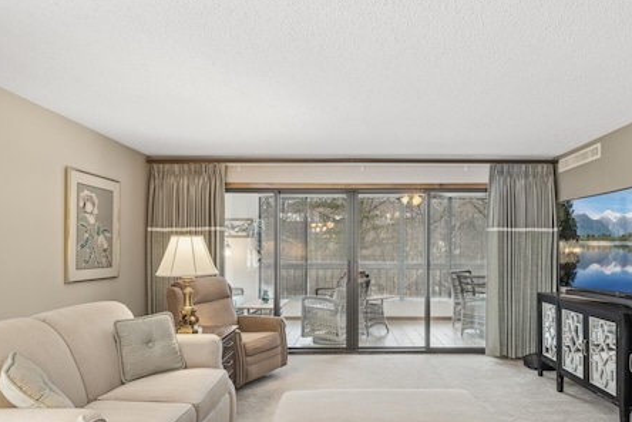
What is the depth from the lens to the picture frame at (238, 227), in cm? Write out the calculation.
Edge pixels: (224, 227), (255, 227)
True span across the line of sight ≈ 36.6 cm
Apparent span = 255 - 224 = 31 px
Focal length ≈ 470 px
Depth = focal length · true span / apparent span = 470 · 36.6 / 31 = 554.9 cm
